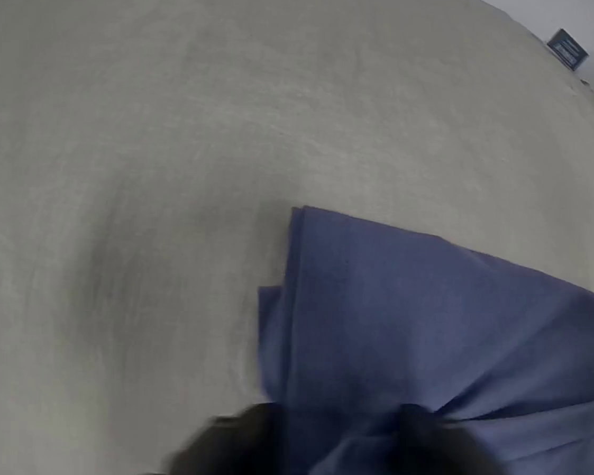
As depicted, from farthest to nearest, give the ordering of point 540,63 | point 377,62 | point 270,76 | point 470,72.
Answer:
point 540,63
point 470,72
point 377,62
point 270,76

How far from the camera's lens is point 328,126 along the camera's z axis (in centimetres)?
16.6

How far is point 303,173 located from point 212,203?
0.047 m

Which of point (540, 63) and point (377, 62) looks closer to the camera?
point (377, 62)

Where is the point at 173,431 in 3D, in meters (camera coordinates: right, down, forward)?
(-0.049, 0.069, 0.091)

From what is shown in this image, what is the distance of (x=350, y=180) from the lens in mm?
154

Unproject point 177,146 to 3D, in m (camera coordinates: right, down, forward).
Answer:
(-0.059, -0.046, 0.140)

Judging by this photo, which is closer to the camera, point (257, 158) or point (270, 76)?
point (257, 158)

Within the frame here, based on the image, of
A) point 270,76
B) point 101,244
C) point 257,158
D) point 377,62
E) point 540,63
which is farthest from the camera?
point 540,63

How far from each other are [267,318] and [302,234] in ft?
0.131

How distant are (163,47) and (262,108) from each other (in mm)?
94

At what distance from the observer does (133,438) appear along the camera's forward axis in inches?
3.37

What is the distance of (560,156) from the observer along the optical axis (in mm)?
260

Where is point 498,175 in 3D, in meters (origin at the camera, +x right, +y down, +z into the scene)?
(0.153, -0.054, 0.195)

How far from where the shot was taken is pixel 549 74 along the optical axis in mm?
435

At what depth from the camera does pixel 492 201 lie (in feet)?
0.589

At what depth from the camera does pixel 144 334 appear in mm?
103

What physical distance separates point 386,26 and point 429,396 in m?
0.322

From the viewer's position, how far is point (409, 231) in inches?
5.82

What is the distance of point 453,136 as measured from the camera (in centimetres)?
19.6

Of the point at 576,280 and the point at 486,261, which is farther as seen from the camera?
the point at 576,280

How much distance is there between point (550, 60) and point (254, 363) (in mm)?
1015

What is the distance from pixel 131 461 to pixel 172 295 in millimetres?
68
